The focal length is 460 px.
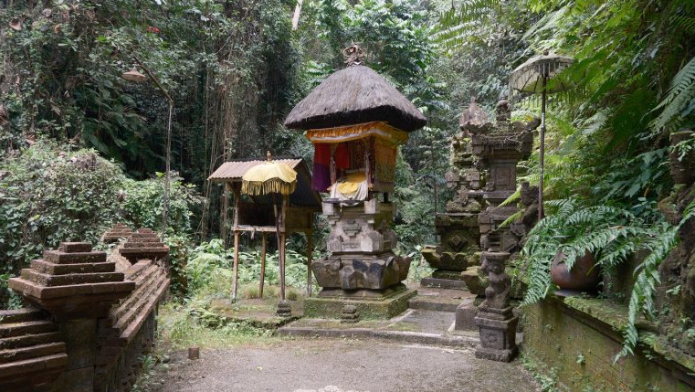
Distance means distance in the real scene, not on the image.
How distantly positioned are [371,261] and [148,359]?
3724 mm

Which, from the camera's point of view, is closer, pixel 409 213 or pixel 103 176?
pixel 103 176

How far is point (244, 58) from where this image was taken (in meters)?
13.2

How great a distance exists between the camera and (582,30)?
557 centimetres

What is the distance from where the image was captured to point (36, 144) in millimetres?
9418

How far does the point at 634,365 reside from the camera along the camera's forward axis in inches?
99.8

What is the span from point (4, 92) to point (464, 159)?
410 inches

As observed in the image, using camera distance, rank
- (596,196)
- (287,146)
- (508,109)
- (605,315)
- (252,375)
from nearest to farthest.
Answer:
(605,315) → (596,196) → (252,375) → (508,109) → (287,146)

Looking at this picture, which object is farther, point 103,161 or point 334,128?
point 103,161

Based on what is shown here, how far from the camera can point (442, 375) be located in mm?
4587

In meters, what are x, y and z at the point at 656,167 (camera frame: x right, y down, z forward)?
(2.23, -0.20, 3.27)

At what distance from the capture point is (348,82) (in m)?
7.79

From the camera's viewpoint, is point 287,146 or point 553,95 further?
point 287,146

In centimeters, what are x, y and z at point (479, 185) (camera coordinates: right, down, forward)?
(296, -24, 1018)

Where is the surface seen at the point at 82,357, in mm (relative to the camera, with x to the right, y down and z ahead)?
(-1375, 840, 2402)

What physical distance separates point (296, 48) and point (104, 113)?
598 centimetres

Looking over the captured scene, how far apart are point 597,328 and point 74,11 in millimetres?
12305

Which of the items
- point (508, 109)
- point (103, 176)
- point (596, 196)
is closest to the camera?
point (596, 196)

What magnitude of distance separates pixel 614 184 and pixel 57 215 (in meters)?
8.67

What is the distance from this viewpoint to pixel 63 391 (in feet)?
7.62

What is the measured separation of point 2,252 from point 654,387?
31.1 feet

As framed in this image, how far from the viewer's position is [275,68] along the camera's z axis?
1461 centimetres

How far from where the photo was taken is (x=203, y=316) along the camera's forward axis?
7.05 meters
